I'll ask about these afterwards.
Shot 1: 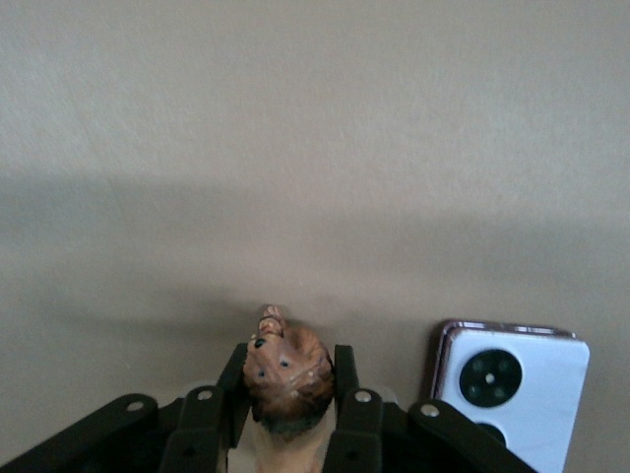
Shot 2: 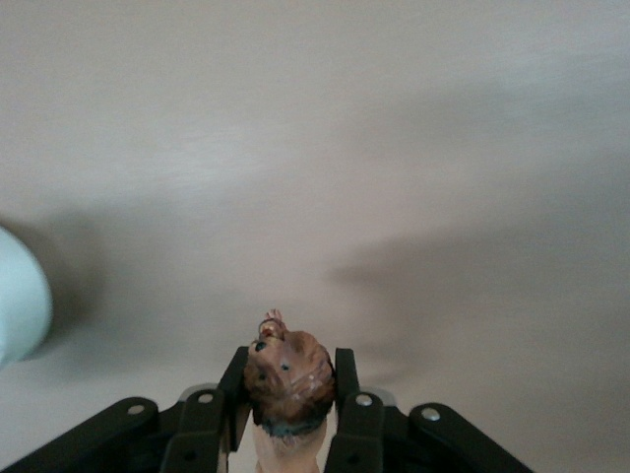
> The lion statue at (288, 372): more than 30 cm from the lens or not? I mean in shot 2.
Nope.
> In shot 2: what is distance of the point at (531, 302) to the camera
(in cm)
23.6 cm.
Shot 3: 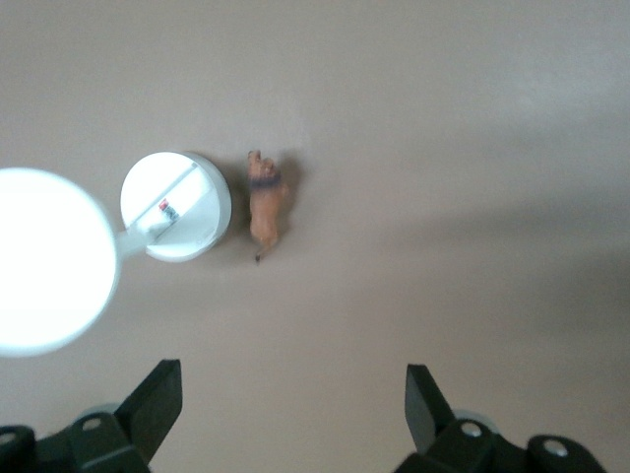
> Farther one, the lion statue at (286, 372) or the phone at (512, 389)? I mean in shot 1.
The phone.
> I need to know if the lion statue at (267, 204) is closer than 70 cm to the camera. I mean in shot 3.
Yep.
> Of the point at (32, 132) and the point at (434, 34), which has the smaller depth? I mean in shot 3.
The point at (434, 34).
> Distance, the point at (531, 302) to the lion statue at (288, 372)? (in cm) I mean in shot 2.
18.2 cm.
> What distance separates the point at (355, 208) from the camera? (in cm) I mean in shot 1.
18.3 cm.
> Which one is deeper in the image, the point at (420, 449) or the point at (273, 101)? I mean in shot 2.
The point at (273, 101).
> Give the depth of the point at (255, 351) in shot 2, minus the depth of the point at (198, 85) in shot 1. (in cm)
-4.4 cm.
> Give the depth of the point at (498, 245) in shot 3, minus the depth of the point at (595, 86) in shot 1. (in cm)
23.5 cm.
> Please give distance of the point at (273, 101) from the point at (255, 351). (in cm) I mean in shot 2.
15.4 cm.
